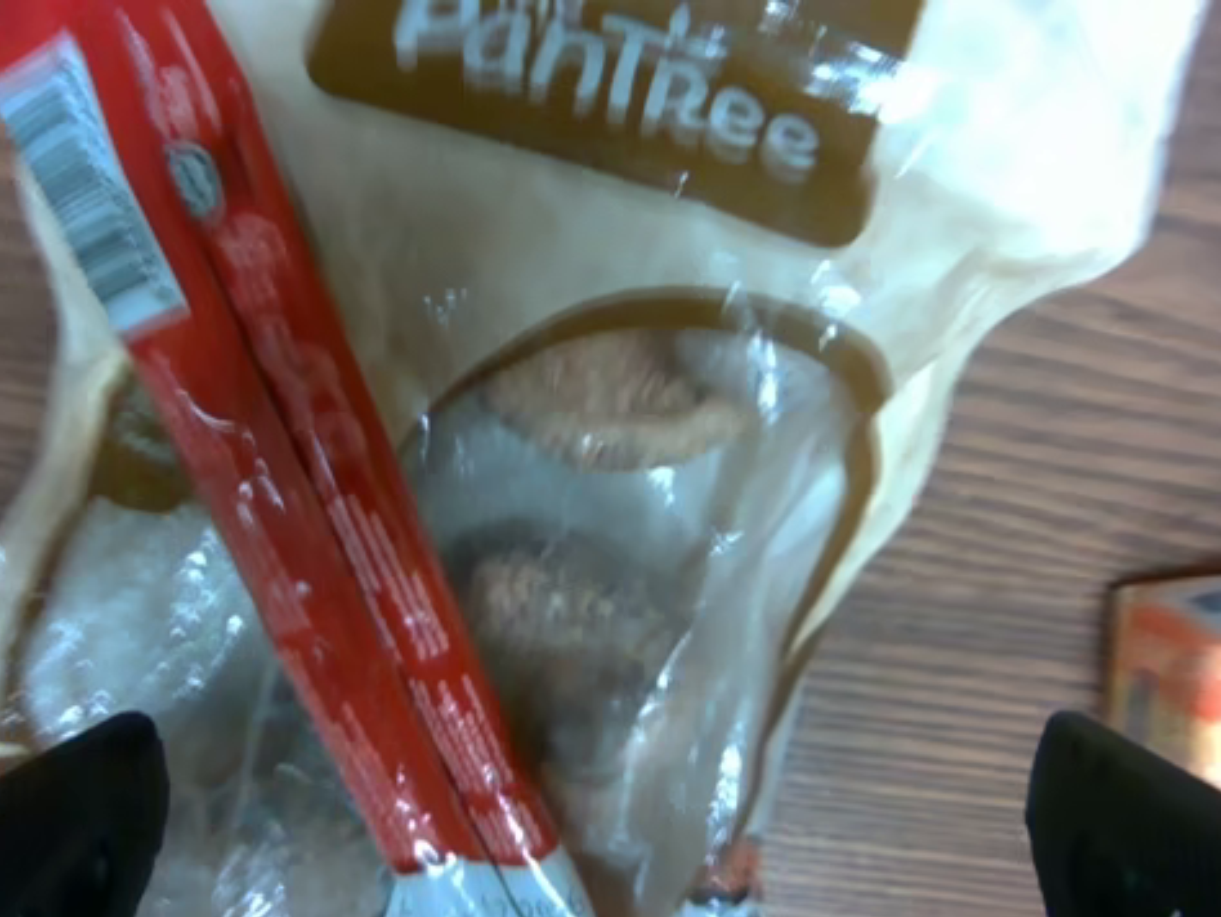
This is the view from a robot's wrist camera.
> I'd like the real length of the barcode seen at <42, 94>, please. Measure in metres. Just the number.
0.032
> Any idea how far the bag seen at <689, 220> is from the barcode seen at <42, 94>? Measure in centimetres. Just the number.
7.7
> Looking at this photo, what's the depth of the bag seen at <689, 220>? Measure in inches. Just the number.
4.0
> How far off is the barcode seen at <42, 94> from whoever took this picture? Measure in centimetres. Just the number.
9.6
